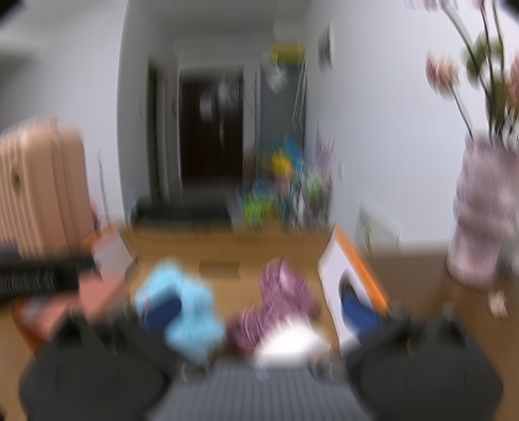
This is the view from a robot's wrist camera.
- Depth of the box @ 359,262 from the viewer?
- Seen from the camera, the box @ 359,262 lies at a depth of 0.24 m.
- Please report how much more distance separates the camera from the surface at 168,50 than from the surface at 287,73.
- The difference in camera distance, the surface at 168,50 minus the surface at 287,73, is 0.78 m.
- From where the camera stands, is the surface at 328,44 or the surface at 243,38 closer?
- For the surface at 328,44 versus the surface at 243,38, closer to the camera is the surface at 328,44.
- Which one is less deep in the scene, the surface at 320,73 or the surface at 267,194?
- Between the surface at 320,73 and the surface at 267,194, the one that comes first in depth is the surface at 320,73.
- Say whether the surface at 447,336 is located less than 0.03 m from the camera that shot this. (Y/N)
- N.
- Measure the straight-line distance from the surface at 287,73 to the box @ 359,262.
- The distance of the surface at 287,73 from the box @ 359,262 is about 2.79 m.
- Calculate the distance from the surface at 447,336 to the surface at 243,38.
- The Euclidean distance from the surface at 447,336 to the surface at 243,38 measures 4.65 m.
